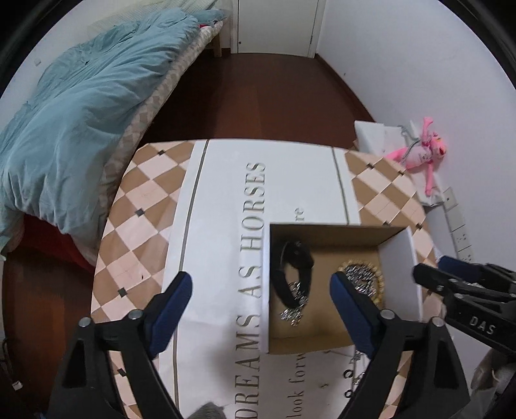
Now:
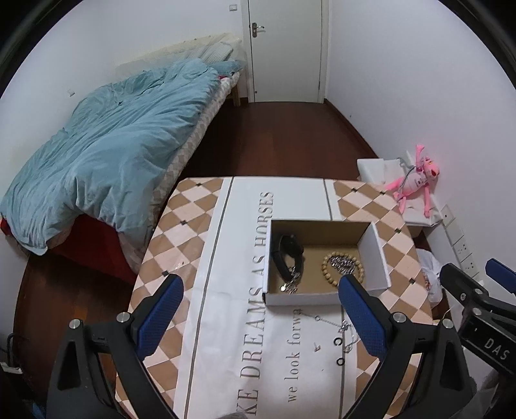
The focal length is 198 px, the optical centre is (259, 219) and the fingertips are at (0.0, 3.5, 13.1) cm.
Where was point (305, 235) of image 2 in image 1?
[316, 238]
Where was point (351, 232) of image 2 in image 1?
[375, 236]
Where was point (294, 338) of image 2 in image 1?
[297, 376]
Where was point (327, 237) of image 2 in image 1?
[343, 240]
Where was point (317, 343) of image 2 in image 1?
[324, 379]
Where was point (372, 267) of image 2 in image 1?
[398, 285]
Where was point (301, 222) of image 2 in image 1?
[314, 225]
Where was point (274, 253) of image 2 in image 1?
[274, 272]
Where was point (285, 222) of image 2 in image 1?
[292, 226]
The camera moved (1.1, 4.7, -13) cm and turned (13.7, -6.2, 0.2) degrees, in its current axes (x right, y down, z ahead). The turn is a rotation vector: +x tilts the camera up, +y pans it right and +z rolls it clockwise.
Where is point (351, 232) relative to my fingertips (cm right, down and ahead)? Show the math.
Same point in image 1: (375, 236)
Lens distortion: too large to triangulate
Depth by eye ~ 31.7 cm
Right of the camera ~ 16.1 cm
Down from the camera ~ 2.3 cm
From the fingertips = (right, down, depth) - fingertips = (16.1, 2.3, 31.7) - (0.0, 3.5, 13.1) = (16.1, -1.2, 18.6) cm
Between the fingers? no
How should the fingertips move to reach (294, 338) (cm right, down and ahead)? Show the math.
Same point in image 1: (297, 376)
Lens distortion: too large to triangulate
Depth by eye ~ 25.1 cm
Right of the camera ~ 5.2 cm
Down from the camera ~ 17.7 cm
From the fingertips = (right, down, depth) - fingertips = (5.2, 17.7, 25.1) - (0.0, 3.5, 13.1) = (5.2, 14.2, 12.0) cm
Between the fingers? no
